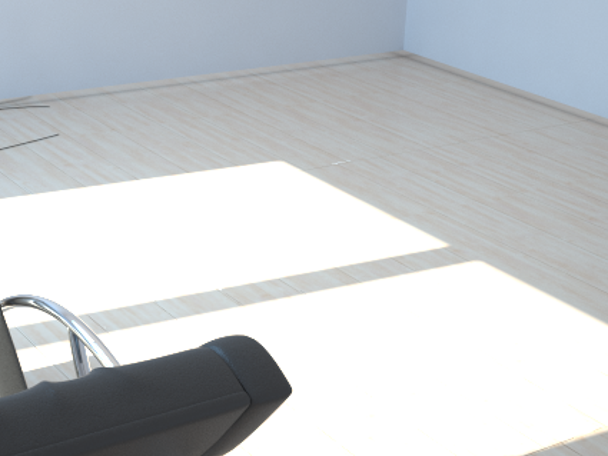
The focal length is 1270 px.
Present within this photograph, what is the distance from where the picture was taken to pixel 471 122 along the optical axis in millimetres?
6781

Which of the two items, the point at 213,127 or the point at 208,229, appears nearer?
the point at 208,229

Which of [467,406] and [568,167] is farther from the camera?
[568,167]

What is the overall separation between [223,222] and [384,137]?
4.89ft

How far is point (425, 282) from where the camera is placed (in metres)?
4.74

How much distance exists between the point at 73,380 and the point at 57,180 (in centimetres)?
378

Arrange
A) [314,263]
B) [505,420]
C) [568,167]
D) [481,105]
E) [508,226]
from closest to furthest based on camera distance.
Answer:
[505,420], [314,263], [508,226], [568,167], [481,105]

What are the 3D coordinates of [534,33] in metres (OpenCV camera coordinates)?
(1.30, -1.10, 7.15)

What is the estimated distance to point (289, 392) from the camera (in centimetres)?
202

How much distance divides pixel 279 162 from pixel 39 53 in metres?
1.58

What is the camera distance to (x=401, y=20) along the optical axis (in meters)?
8.03

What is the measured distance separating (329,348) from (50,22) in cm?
322

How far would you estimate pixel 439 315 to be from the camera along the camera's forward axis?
4472 mm

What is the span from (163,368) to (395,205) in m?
3.60

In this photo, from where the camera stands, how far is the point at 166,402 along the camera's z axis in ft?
6.30

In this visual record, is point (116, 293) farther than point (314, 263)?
No

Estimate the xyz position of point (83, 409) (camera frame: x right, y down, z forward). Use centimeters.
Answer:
(-32, 27, 186)

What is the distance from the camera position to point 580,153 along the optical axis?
6.34 metres

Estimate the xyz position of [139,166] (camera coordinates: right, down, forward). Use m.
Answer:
(-0.76, -0.28, 5.84)

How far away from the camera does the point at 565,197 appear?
570 centimetres

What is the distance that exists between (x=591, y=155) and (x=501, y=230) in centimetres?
127

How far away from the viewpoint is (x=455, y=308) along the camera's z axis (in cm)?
453

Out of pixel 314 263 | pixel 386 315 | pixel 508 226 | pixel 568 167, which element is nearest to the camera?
pixel 386 315
